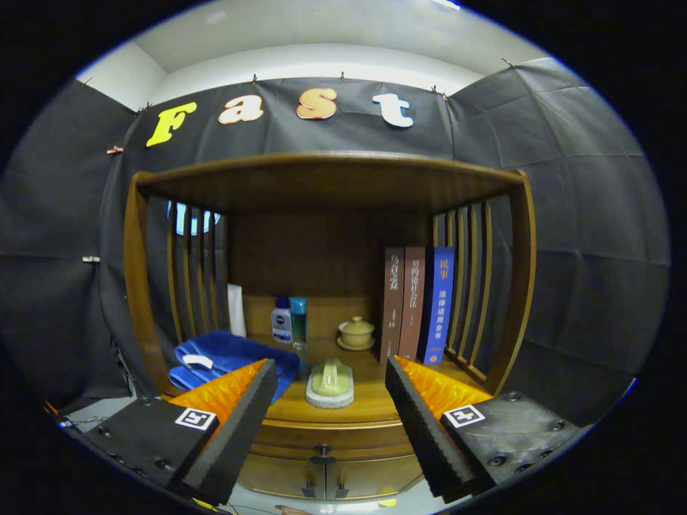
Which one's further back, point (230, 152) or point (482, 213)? Point (230, 152).
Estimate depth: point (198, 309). 0.412 m.
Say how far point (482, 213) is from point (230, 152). 1.002 m.
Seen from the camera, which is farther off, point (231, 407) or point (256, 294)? Point (256, 294).
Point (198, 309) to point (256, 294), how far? 0.192 m.
